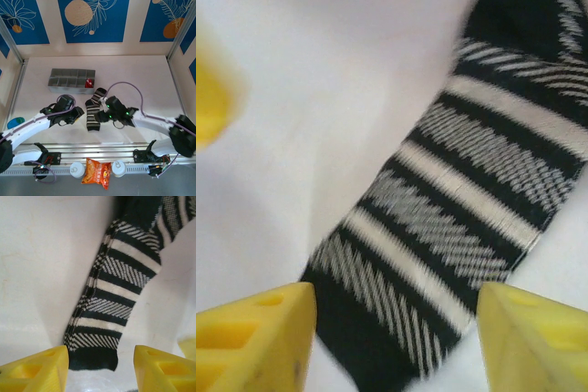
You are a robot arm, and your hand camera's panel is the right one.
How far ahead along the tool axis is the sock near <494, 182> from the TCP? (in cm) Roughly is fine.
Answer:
8
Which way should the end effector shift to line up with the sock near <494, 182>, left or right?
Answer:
right
